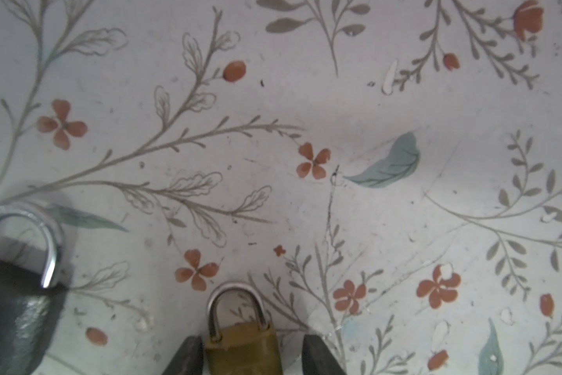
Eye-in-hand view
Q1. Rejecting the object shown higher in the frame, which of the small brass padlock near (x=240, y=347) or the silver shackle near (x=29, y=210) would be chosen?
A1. the small brass padlock

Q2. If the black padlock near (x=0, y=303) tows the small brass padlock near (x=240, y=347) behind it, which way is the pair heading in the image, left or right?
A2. left

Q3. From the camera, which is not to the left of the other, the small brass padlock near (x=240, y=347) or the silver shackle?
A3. the small brass padlock

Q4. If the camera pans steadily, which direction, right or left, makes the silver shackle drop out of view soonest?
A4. right

